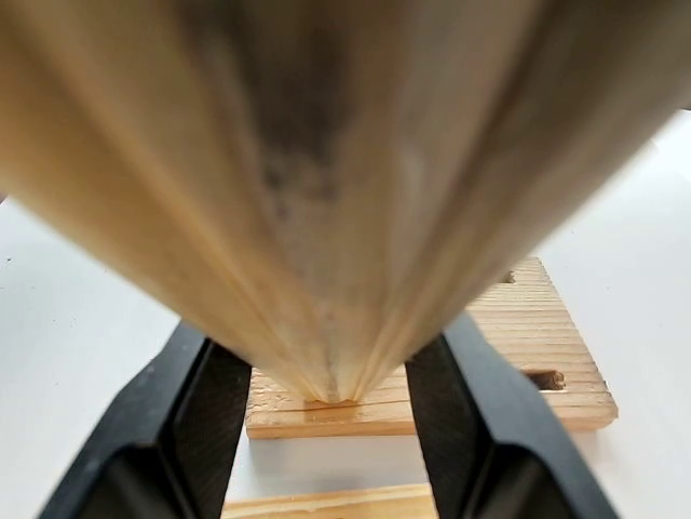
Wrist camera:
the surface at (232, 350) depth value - 7.4 centimetres
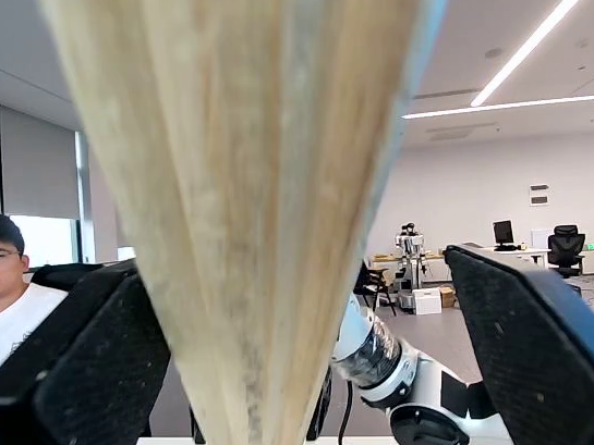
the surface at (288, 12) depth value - 4.2 centimetres
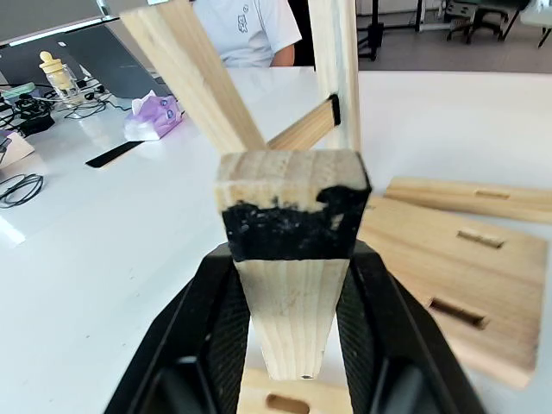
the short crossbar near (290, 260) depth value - 6.5 centimetres
